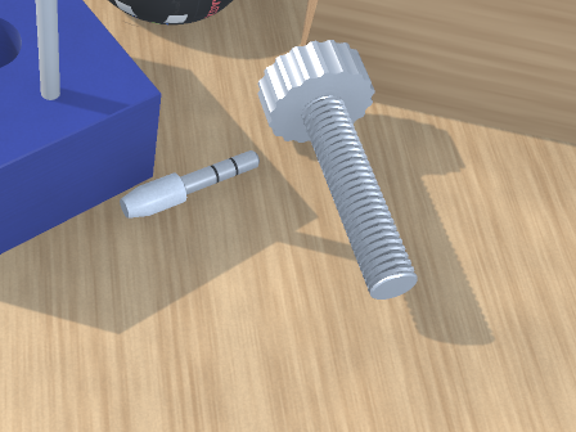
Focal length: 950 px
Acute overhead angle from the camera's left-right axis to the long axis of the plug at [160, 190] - 31°
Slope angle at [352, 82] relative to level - 90°
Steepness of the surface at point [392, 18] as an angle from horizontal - 90°
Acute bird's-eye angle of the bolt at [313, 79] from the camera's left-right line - 73°
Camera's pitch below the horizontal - 55°
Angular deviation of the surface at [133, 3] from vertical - 8°
